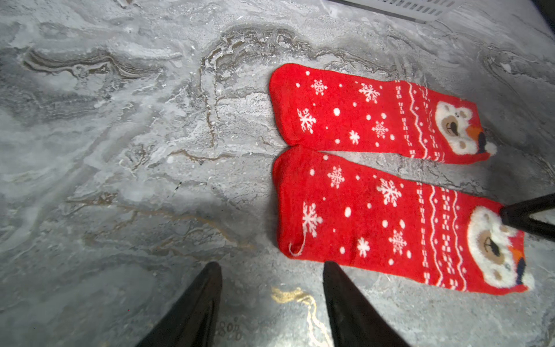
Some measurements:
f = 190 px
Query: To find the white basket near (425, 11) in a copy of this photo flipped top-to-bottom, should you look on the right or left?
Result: Right.
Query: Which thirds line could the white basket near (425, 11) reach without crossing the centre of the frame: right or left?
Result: Right.
